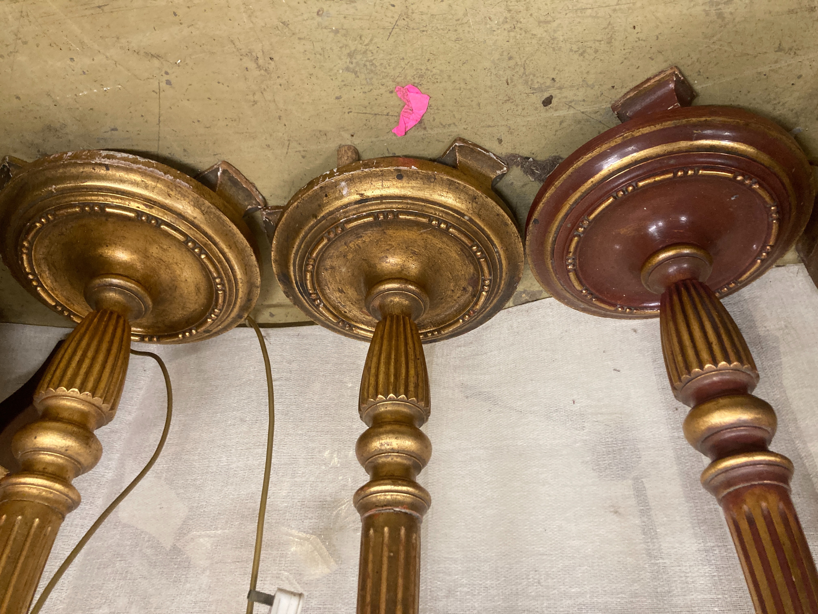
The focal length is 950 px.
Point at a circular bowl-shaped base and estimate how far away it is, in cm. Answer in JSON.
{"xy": [397, 244], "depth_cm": 100.5}
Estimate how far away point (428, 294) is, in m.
1.047
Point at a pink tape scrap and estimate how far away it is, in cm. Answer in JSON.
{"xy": [410, 108], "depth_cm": 96.0}
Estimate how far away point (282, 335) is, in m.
1.183
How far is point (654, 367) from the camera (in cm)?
105.2
